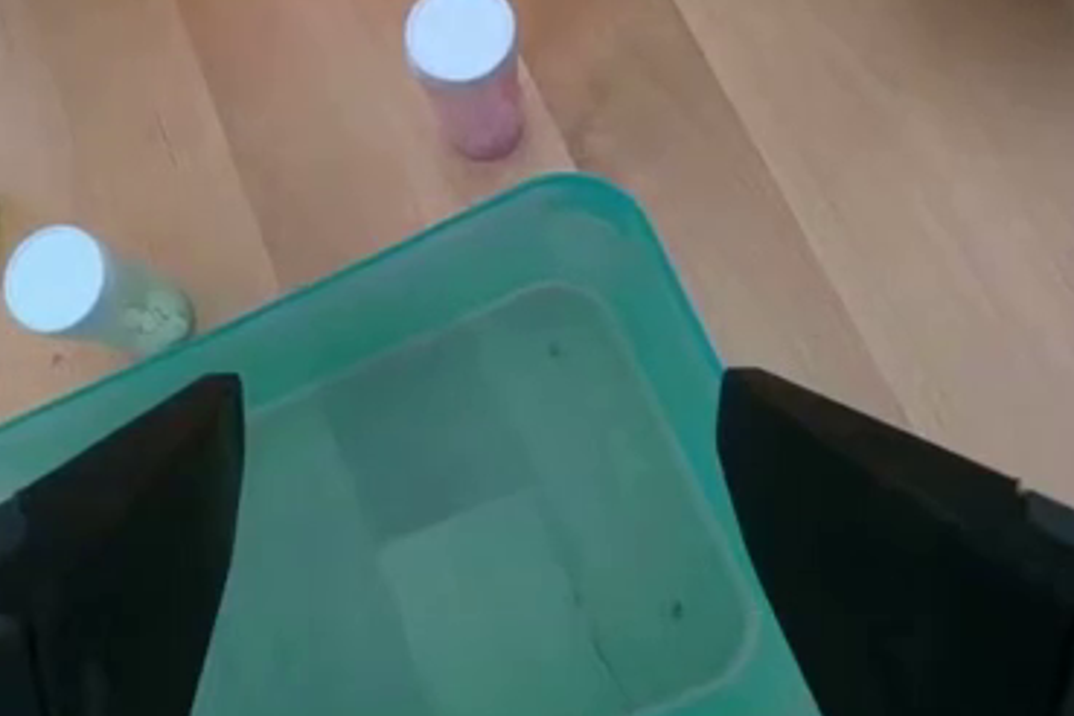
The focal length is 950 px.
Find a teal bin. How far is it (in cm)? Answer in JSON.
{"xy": [496, 615], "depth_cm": 24.8}
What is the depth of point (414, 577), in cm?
25.4
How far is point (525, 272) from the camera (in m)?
0.268
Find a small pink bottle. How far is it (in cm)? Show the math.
Pixel: (464, 24)
Endpoints: (418, 76), (519, 64)
Size in pixels = √((519 - 418)² + (76 - 64)²) = 102 px
True size ≈ 2.5 cm
Distance = focal length × true size / size in pixels = 950 × 2.5 / 102 = 23.3 cm
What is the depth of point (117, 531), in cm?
7.0
